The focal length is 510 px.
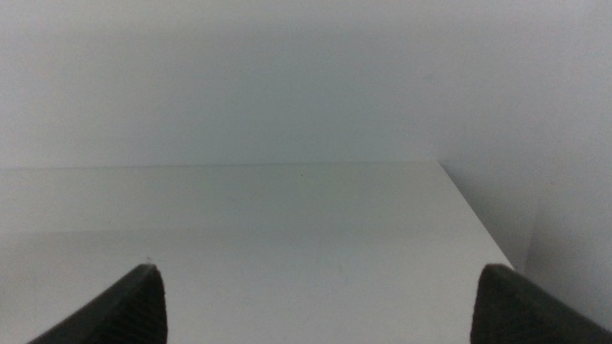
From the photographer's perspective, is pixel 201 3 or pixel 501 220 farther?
pixel 501 220

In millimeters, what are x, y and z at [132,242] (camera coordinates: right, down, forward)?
(-165, 67, 481)

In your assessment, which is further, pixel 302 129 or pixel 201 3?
pixel 302 129

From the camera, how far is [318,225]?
0.52 metres

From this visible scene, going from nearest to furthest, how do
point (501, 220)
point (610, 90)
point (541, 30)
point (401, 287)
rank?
point (401, 287)
point (610, 90)
point (541, 30)
point (501, 220)

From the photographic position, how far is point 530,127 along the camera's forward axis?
2.192 feet

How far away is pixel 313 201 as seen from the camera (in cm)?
56.7

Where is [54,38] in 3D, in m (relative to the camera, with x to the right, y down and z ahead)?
(-0.293, -0.155, 0.586)

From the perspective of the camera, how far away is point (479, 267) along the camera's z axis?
0.47m

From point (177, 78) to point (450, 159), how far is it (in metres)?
0.37

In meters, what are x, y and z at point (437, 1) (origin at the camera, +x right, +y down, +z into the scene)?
(0.153, -0.198, 0.593)

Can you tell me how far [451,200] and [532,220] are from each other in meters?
0.22

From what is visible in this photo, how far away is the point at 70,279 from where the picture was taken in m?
0.43

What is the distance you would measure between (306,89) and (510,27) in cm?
25.3

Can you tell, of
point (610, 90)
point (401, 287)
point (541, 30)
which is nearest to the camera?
point (401, 287)

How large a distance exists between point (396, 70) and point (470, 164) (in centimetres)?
17.0

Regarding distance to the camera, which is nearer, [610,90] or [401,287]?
[401,287]

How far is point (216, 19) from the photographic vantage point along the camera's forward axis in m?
0.59

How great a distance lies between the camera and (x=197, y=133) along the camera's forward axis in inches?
25.48

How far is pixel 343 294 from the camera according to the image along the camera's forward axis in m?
0.43

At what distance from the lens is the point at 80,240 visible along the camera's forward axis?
0.48 metres

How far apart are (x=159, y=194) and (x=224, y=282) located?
177 millimetres

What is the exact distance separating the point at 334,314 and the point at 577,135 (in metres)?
0.41
